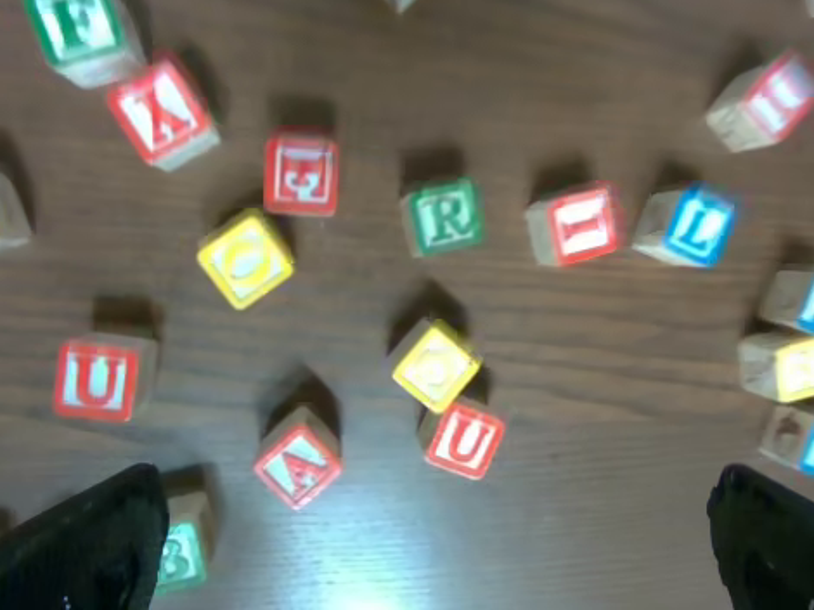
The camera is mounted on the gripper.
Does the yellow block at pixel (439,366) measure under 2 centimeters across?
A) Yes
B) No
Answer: B) No
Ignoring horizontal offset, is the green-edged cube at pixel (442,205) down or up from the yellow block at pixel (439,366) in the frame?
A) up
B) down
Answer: A) up
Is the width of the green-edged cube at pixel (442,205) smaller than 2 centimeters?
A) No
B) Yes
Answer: A) No
